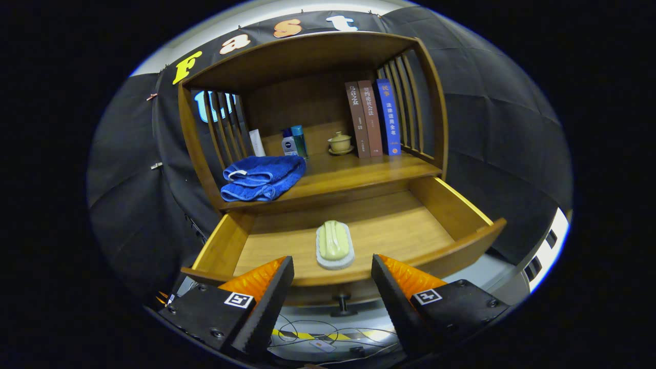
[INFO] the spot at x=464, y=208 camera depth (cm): 23.6
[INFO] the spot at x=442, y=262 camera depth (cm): 15.8
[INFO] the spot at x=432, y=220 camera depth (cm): 34.8
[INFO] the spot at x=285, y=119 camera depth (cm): 56.2
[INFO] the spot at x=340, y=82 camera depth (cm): 49.9
